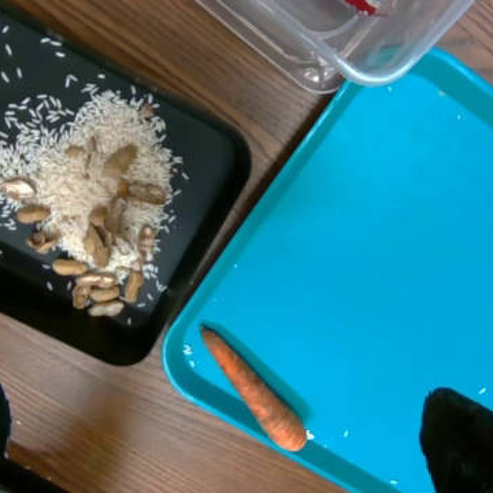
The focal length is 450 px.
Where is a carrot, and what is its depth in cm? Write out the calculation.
Position in the image: (280, 423)
Edges: (205, 344), (303, 447)
Apparent span = √((303 - 205)² + (447 - 344)²) = 142 px
Physical span ≈ 11.3 cm
Distance = focal length · physical span / apparent span = 450 · 11.3 / 142 = 35.8 cm
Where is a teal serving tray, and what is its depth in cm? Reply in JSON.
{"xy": [436, 264], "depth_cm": 32.4}
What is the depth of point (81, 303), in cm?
34.0
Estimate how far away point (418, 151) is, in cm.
29.9
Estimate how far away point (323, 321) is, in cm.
34.1
